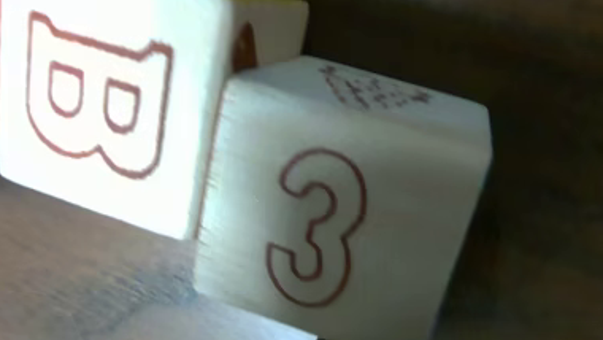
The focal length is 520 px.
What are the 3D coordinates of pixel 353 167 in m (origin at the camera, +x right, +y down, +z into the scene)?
(0.006, 0.000, 0.059)

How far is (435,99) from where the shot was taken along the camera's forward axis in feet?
0.240

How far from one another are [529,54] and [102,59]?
0.192ft

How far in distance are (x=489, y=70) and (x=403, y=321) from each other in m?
0.040

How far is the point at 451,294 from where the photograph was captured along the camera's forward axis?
0.088 metres

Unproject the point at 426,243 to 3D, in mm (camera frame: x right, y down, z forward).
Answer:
(15, 9, 59)

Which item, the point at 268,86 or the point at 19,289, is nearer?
the point at 268,86

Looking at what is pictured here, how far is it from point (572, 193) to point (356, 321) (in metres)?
0.041

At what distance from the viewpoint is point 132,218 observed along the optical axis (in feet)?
0.221

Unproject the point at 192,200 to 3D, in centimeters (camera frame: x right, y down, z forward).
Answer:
(-1.3, 0.4, 6.5)

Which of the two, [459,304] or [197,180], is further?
[459,304]

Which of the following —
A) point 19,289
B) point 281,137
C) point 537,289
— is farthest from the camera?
point 19,289

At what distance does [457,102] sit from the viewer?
2.92 inches

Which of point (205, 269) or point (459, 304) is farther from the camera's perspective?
point (459, 304)

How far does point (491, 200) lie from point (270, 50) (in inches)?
1.67

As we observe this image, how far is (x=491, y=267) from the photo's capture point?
0.085 metres

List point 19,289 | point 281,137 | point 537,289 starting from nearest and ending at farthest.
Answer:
1. point 281,137
2. point 537,289
3. point 19,289

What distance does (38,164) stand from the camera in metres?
0.070

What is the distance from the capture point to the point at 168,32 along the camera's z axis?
0.196 feet

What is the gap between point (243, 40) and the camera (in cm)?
6.3

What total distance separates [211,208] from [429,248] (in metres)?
0.027

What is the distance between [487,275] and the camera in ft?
0.279

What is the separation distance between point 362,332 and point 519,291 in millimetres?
36
